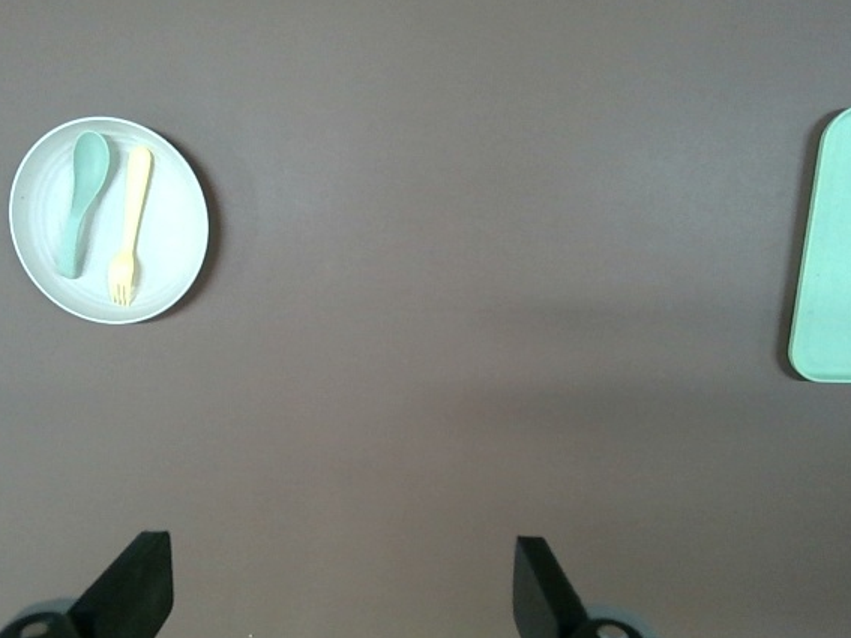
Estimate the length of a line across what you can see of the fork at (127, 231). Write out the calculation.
True size ≈ 15.9 cm
Opposite edges: (117, 303), (140, 146)
Apparent size = √((140 − 117)² + (303 − 146)²) = 159 px
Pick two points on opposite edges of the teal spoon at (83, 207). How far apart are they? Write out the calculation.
True size ≈ 14.6 cm
Opposite edges: (73, 278), (95, 133)
Apparent size = √((95 − 73)² + (278 − 133)²) = 147 px
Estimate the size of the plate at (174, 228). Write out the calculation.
True size ≈ 20.1 cm
Opposite edges: (108, 117), (108, 323)
Apparent size = 323 − 117 = 206 px
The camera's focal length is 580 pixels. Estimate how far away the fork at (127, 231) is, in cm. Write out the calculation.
Distance = focal length × true size ÷ apparent size = 580 × 15.9 ÷ 159 = 58.0 cm
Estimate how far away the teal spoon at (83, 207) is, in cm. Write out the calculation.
Distance = focal length × true size ÷ apparent size = 580 × 14.6 ÷ 147 = 57.6 cm
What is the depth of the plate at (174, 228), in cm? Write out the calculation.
Distance = focal length × true size ÷ apparent size = 580 × 20.1 ÷ 206 = 56.6 cm
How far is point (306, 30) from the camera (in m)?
0.552
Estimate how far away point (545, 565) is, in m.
0.131
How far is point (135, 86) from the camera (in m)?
0.568
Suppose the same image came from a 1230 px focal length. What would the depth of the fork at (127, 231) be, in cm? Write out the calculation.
Distance = focal length × true size ÷ apparent size = 1230 × 15.9 ÷ 159 = 123.0 cm
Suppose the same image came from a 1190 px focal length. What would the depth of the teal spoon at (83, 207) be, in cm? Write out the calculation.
Distance = focal length × true size ÷ apparent size = 1190 × 14.6 ÷ 147 = 118.2 cm
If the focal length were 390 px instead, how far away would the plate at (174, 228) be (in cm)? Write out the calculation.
Distance = focal length × true size ÷ apparent size = 390 × 20.1 ÷ 206 = 38.1 cm
